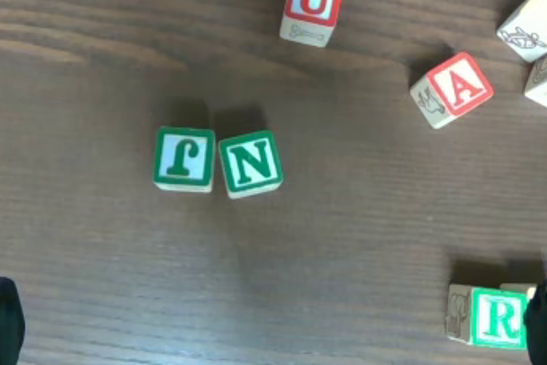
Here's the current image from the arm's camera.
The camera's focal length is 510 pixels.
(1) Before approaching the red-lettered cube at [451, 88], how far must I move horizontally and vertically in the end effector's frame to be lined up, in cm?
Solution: right by 10 cm and down by 3 cm
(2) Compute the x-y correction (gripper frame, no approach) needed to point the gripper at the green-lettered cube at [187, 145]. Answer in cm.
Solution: left by 4 cm and down by 5 cm
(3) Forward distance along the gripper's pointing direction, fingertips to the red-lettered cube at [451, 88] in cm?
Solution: 20 cm
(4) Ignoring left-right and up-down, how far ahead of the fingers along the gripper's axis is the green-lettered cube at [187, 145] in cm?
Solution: 17 cm
